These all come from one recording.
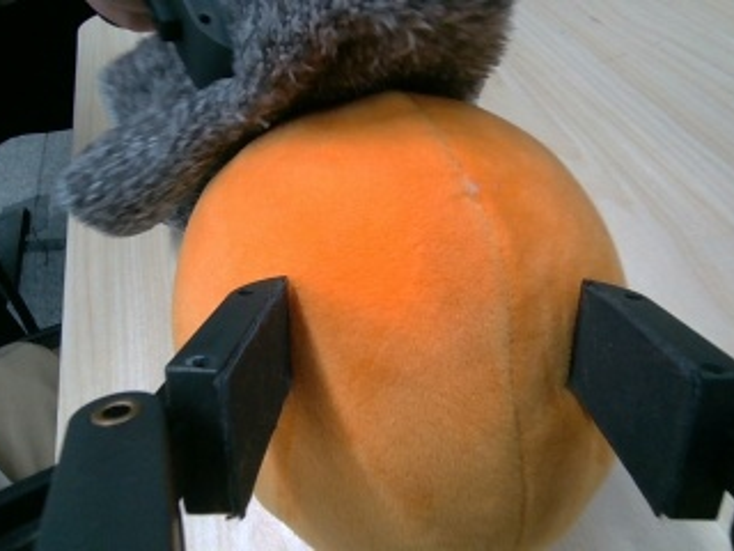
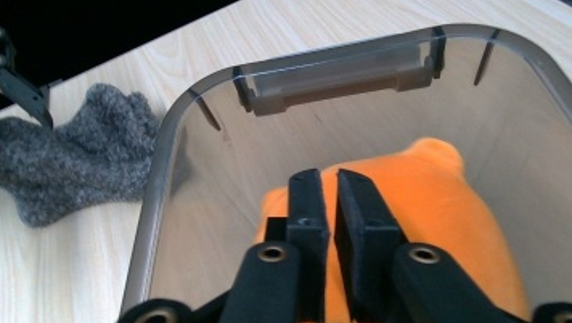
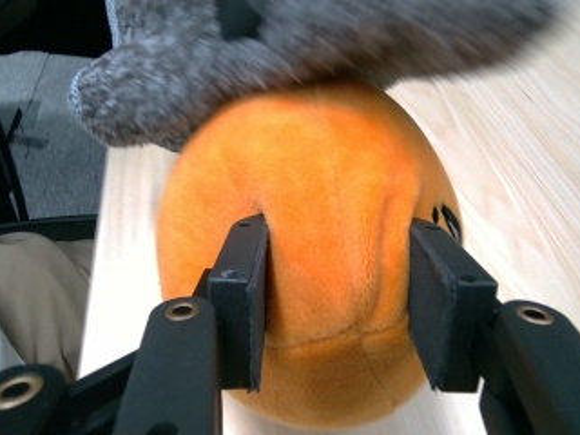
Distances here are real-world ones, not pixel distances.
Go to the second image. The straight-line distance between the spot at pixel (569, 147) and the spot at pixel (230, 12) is 0.395 metres.
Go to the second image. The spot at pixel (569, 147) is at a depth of 0.122 metres.
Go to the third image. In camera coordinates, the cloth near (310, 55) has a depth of 0.106 metres.
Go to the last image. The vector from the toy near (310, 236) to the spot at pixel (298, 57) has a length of 0.052 metres.
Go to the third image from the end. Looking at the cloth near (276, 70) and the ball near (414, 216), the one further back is the cloth.
